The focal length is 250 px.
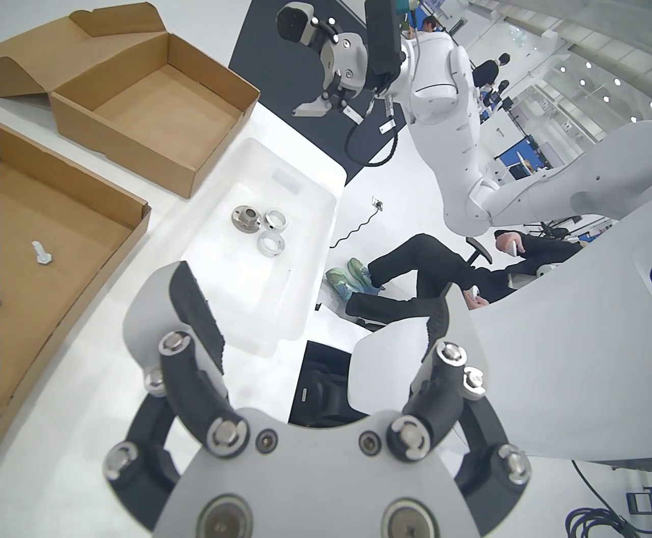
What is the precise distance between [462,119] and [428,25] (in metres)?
5.464

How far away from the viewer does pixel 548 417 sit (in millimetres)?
257

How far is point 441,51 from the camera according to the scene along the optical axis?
33.9cm

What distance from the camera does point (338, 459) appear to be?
5.5 cm

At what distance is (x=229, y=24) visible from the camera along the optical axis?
215.2 cm

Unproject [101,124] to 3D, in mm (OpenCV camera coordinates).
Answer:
(-296, -202, 309)

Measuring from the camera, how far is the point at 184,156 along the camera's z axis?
0.434m

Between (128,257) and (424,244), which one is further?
(424,244)

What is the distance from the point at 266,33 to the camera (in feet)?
2.886

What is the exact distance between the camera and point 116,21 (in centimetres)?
44.1

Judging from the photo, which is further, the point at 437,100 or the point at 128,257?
the point at 437,100

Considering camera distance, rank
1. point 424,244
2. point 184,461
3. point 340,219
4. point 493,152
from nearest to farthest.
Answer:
point 184,461
point 424,244
point 340,219
point 493,152

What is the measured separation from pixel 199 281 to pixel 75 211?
0.185 m

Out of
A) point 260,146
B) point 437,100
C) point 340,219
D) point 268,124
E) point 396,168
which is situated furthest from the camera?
point 396,168

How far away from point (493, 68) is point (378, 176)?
3.778 meters

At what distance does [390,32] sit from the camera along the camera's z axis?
9.31 inches

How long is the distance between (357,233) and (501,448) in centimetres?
183.4

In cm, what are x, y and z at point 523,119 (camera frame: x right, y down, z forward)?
(482.3, -357.2, 532.2)

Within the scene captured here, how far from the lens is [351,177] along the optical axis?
4.262 feet

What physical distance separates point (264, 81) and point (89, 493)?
131.9cm

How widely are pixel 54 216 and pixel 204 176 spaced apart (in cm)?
21.1

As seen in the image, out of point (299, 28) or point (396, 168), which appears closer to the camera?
point (299, 28)

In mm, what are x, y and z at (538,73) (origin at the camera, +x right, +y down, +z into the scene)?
(5018, -4523, 4947)
